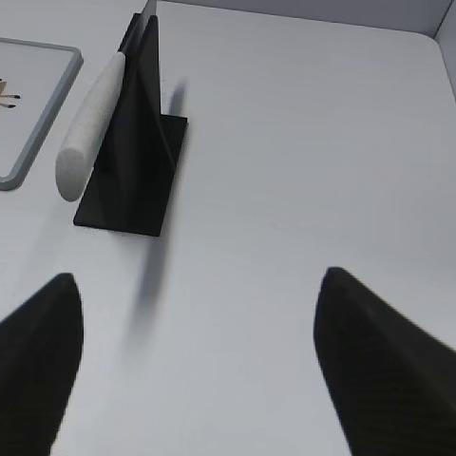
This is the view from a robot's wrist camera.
find the forward offset of the knife from the fingertips along the gripper's pointing direction -> 186mm
State whether the knife appears left or right of the gripper. -> left
Please report the up or down distance, in the wrist camera image, between the gripper's pointing line and the knife. -> up: 3mm
